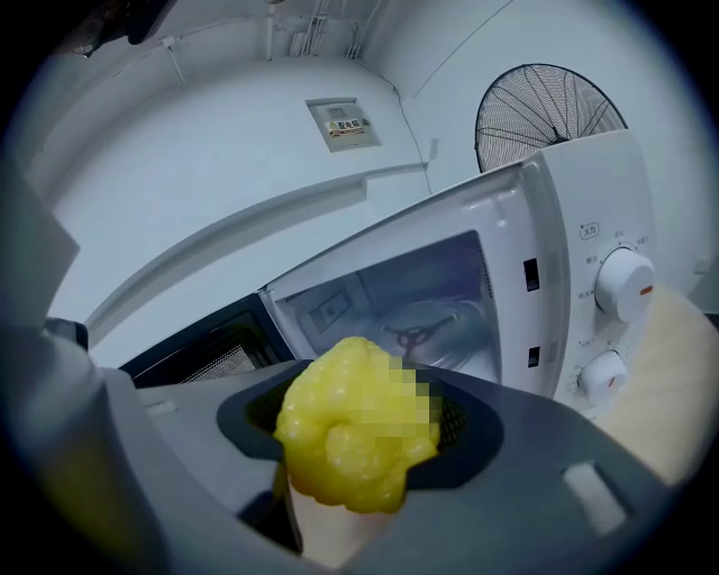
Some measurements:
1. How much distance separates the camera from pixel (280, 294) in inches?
9.6 inches.
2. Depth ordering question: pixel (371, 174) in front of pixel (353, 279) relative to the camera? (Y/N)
N.
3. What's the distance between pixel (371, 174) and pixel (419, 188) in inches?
16.7 inches.
